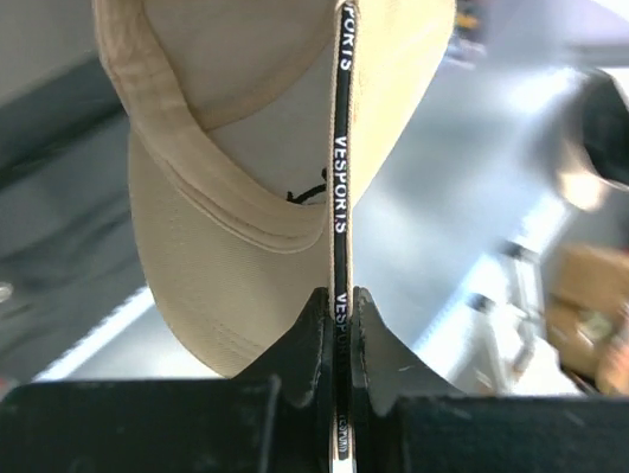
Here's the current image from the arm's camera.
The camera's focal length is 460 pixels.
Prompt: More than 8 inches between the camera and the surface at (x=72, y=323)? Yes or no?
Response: yes

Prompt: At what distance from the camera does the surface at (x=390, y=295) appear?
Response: 23.2 inches

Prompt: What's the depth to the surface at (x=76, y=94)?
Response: 12.1 inches

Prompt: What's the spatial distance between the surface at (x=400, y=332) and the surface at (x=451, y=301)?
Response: 4.9 inches

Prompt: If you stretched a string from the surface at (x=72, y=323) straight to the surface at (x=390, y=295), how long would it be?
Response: 14.6 inches

